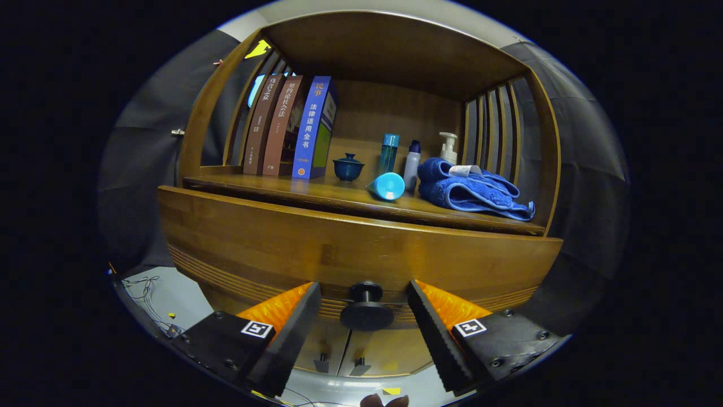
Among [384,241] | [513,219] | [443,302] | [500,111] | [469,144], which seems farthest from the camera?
[469,144]

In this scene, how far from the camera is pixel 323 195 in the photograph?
0.168 metres

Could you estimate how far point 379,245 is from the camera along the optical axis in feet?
0.438

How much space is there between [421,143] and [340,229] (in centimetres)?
46.3

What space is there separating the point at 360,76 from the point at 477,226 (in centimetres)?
55.1

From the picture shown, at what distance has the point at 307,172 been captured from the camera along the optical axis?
346mm

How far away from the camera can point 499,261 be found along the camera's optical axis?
143mm

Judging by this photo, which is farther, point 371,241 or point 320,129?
point 320,129

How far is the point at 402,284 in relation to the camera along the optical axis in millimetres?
142

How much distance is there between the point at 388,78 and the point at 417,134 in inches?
8.74

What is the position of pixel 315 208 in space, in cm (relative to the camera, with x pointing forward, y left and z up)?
(15.7, 4.4, 0.2)

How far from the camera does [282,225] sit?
128 mm

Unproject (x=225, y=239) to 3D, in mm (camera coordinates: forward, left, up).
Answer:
(130, 126, -30)

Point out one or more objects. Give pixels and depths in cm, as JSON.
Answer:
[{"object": "white-and-blue bottle", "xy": [412, 164], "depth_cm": 41.0}, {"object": "folded blue towel", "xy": [474, 193], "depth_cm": 20.9}, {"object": "teal bottle", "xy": [388, 152], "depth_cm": 39.7}, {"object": "small blue lidded cup", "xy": [348, 168], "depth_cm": 39.5}, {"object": "tipped cyan cup", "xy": [388, 186], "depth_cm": 19.2}, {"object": "wooden countertop", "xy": [316, 195], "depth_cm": 16.5}]

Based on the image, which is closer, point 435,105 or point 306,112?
point 306,112

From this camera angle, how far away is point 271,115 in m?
0.295

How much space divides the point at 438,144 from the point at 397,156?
0.133 meters

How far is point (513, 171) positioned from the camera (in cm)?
26.3
